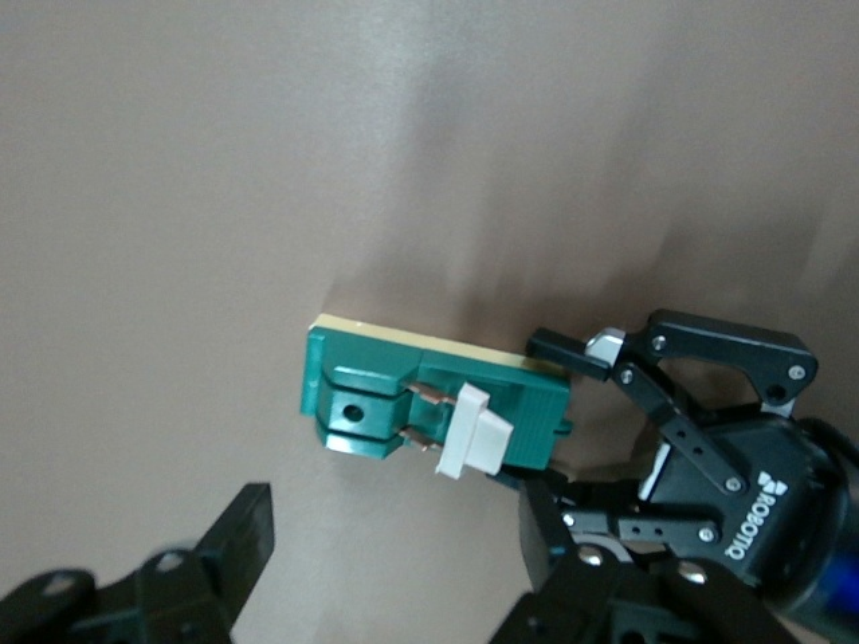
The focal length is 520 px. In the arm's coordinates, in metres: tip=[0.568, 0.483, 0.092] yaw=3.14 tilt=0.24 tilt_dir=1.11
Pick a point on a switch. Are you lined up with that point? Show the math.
Switch: pixel (430, 400)
Going straight down, the gripper lands at: (423, 411)
Gap right in the image: about 0.004 m
Gap up in the image: about 0.010 m
Image right, in the arm's axes = (cos(yaw), sin(yaw)) = (cos(3.14), sin(3.14)) = (-1.000, 0.002)
Image up, in the arm's axes = (-sin(yaw), cos(yaw)) = (-0.002, -1.000)
Move = gap right * image right + gap up * image up = 0.004 * (-1.000, 0.002) + 0.010 * (-0.002, -1.000) = (-0.004, -0.010) m
Target = tip + move = (0.568, 0.483) + (-0.004, -0.010) = (0.564, 0.473) m
Length of the move = sqrt((-0.004)^2 + (-0.010)^2) = 0.011 m
Lined up (within 0.02 m)? 0.011 < 0.02, so yes
